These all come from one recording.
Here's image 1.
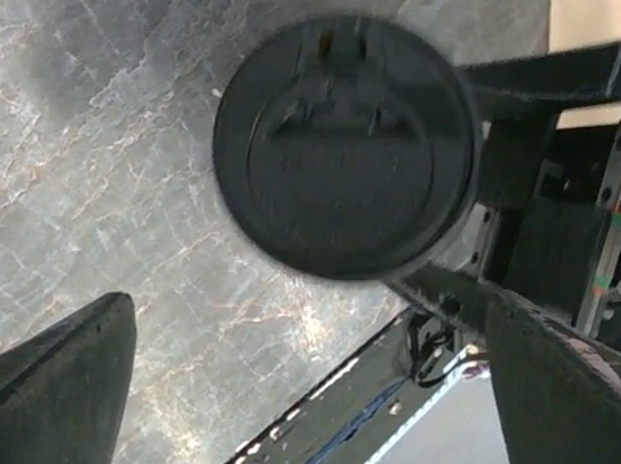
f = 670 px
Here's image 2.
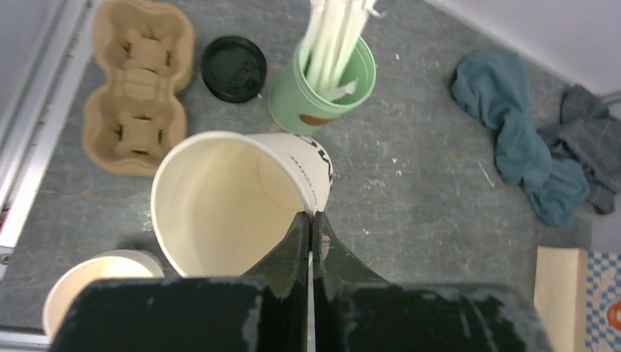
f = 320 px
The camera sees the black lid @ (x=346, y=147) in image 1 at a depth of 21 centimetres.
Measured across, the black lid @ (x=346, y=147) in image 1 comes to 8 centimetres.
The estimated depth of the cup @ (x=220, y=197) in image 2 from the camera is 18 centimetres.
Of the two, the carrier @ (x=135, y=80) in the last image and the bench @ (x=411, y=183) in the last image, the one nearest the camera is the carrier.
